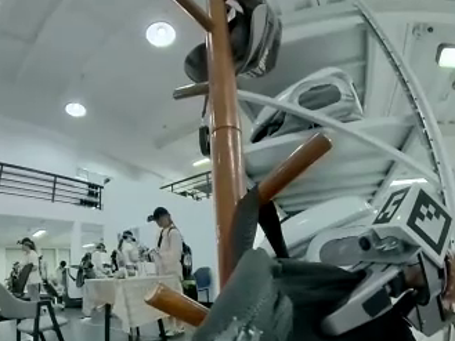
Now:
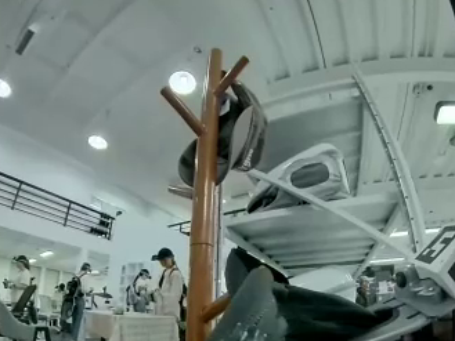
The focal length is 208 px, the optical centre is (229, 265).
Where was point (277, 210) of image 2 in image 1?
[285, 136]
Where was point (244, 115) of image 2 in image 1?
[257, 12]
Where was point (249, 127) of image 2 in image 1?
[265, 23]
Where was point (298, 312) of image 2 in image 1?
moved
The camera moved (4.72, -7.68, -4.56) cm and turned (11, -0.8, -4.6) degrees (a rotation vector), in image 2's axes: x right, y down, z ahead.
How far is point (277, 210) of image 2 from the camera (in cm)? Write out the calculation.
Match in image 1: (285, 136)
Lens distortion: too large to triangulate
Depth ≈ 63.5 cm
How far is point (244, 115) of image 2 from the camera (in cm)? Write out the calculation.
Match in image 1: (257, 12)
Lens distortion: too large to triangulate
Depth ≈ 28.2 cm
